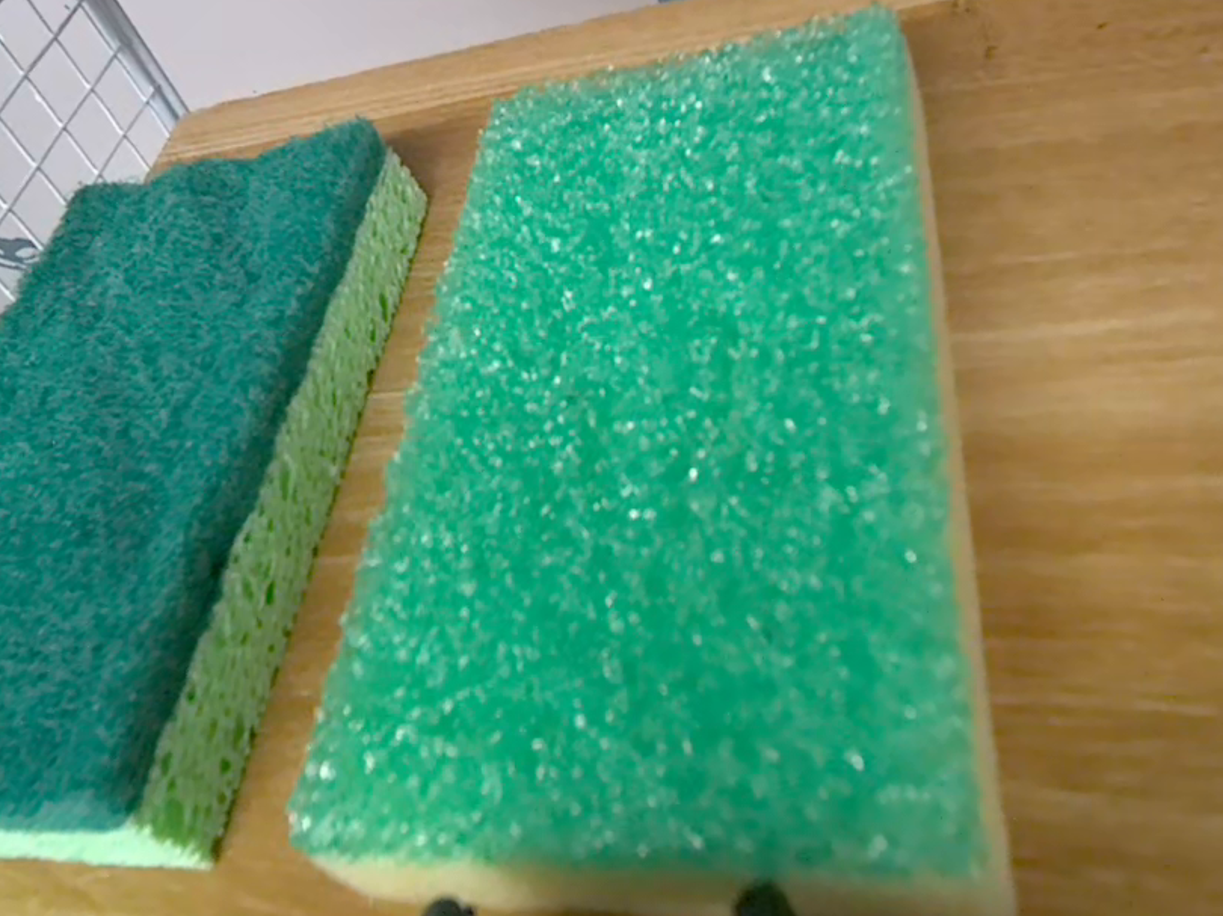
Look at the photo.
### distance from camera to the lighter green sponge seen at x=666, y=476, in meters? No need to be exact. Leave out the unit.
0.11

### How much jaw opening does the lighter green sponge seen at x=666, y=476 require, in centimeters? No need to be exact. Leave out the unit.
7

